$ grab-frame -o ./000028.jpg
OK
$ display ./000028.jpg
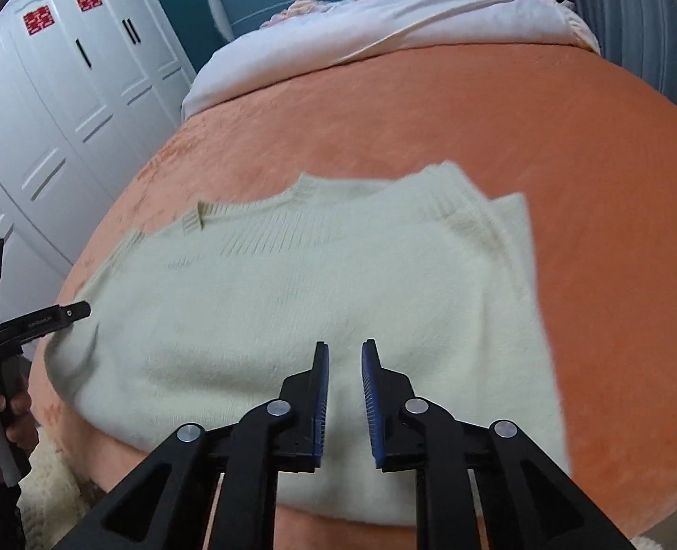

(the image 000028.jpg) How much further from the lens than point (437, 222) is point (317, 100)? approximately 0.327m
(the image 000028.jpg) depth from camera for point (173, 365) approximately 0.177m
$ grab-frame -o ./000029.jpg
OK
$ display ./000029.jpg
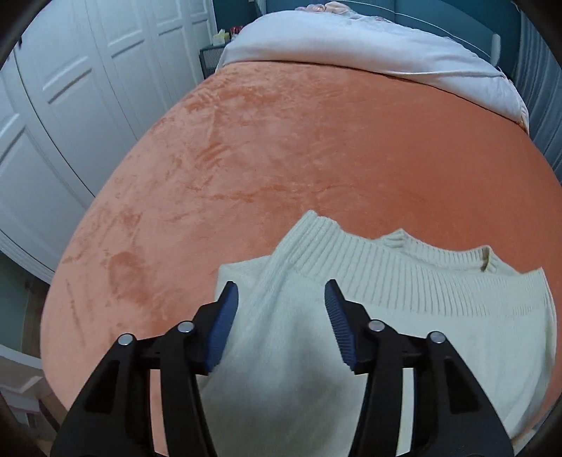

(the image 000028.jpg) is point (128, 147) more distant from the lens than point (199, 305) yes
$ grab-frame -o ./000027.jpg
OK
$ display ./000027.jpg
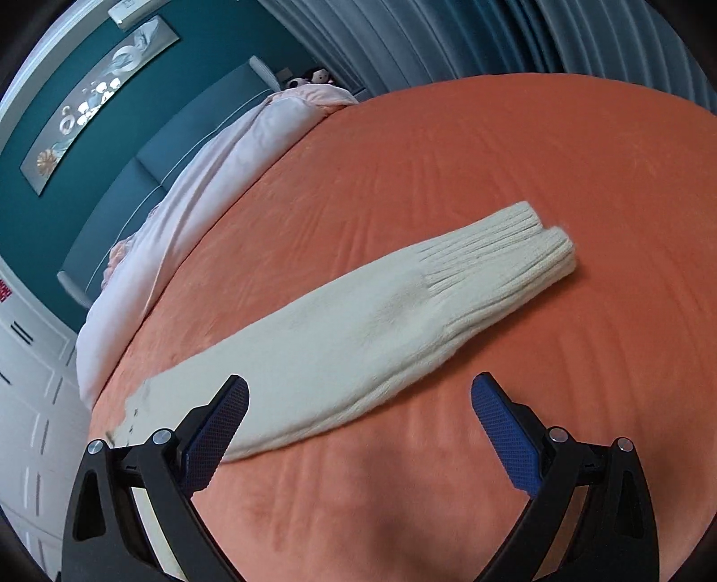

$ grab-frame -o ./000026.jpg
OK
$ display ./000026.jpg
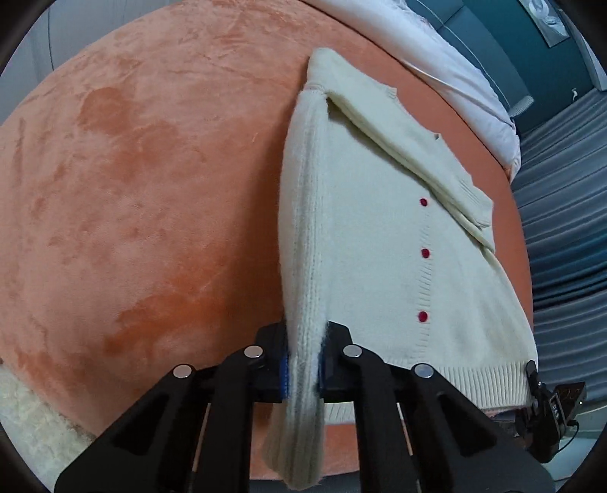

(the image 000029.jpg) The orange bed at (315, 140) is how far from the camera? approximately 0.328m
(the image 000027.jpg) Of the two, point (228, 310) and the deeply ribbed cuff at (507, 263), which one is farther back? point (228, 310)
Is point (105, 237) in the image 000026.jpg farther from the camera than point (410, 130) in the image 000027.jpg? no
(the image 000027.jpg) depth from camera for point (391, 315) approximately 0.172m
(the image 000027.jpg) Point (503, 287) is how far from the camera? approximately 0.129m
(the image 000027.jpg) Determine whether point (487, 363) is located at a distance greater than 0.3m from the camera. no
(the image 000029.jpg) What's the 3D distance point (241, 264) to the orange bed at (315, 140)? approximately 0.238m
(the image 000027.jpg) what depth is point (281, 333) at approximately 0.226m
